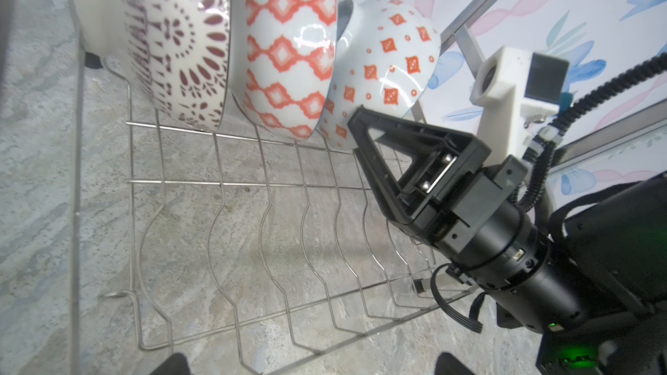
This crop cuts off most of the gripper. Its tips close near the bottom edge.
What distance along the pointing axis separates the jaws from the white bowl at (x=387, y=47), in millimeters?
132 millimeters more.
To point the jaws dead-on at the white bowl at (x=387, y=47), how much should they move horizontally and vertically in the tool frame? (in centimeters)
Move 5.1 centimeters to the right and 10.7 centimeters up.
